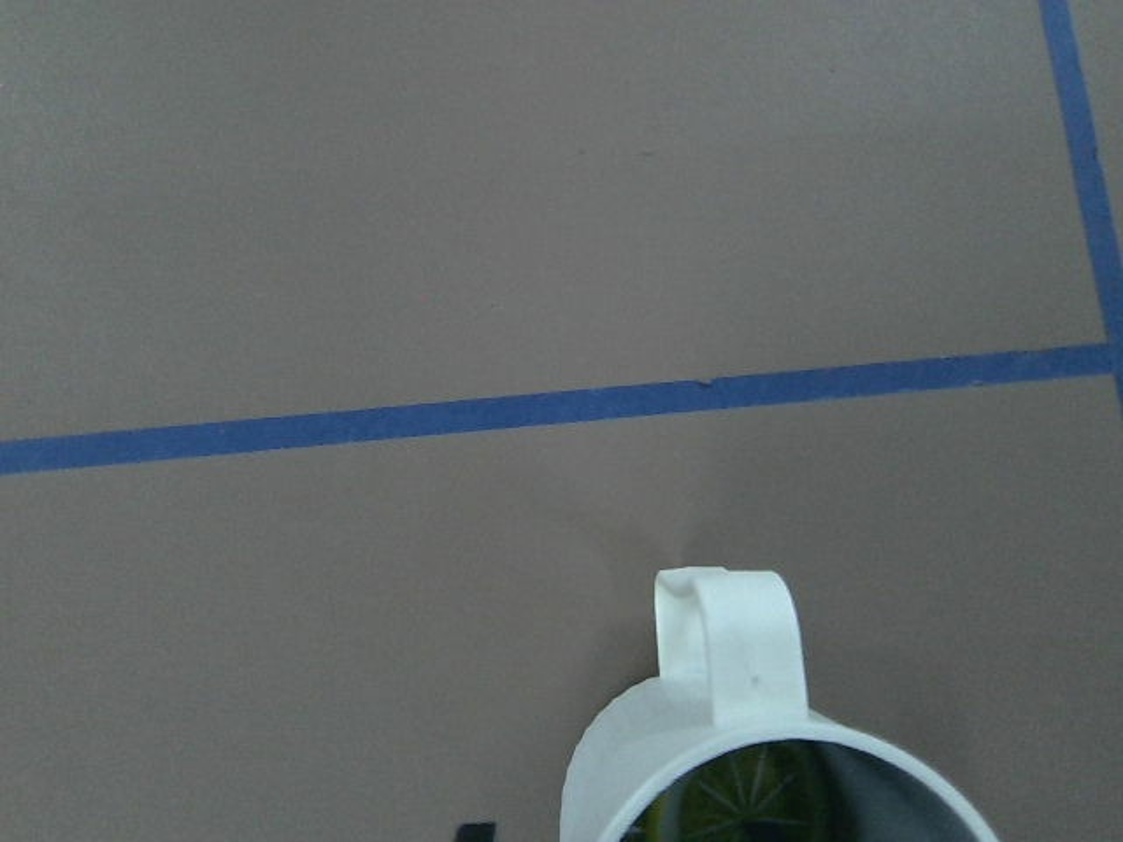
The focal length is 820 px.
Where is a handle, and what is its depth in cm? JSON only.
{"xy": [727, 627], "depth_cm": 16.0}
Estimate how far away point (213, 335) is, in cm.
25.1
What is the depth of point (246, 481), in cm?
24.4
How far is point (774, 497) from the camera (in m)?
0.247
